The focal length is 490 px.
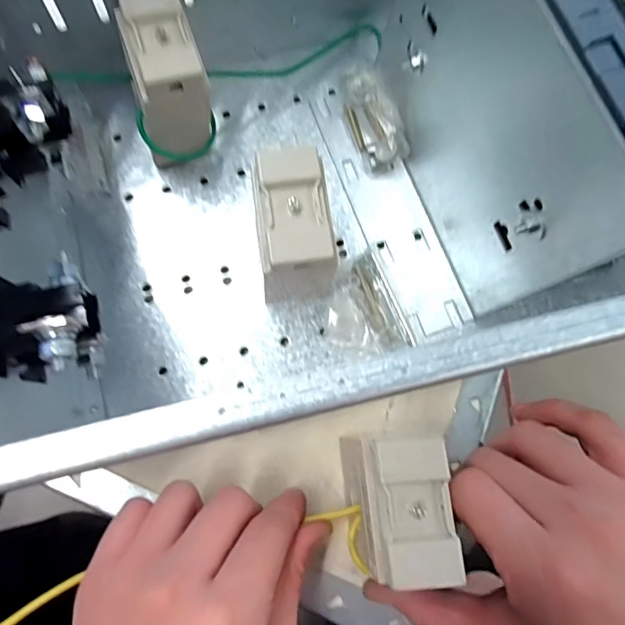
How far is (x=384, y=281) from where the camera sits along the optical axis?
0.307 metres

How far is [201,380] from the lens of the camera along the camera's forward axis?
0.289 meters

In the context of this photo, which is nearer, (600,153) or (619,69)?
(600,153)

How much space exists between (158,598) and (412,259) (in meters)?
0.228

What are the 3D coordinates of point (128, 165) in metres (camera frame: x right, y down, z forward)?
(-0.122, -0.098, 0.310)

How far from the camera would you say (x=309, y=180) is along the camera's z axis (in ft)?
0.781

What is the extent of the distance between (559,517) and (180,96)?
26.3 cm

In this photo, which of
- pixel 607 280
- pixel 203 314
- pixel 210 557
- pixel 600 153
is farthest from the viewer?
pixel 607 280

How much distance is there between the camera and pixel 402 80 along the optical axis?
291mm

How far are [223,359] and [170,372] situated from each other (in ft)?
0.107

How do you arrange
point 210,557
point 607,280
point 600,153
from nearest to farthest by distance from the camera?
point 600,153
point 210,557
point 607,280

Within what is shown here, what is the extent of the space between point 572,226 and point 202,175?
21.4 centimetres

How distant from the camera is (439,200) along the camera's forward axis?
0.315 m

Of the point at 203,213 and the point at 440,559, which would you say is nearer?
the point at 440,559

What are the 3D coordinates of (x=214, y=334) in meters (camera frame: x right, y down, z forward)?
(-0.061, 0.013, 0.297)

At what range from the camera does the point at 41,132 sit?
0.699 feet

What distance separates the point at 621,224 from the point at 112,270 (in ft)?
0.849

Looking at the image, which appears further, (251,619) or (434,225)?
(434,225)

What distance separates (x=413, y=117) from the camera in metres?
0.300

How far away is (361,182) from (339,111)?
0.054 metres

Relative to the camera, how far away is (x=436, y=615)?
0.243 metres

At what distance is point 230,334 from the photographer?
0.299 meters

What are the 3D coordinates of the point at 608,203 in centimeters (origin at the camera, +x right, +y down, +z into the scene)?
(10.6, -4.0, 18.7)
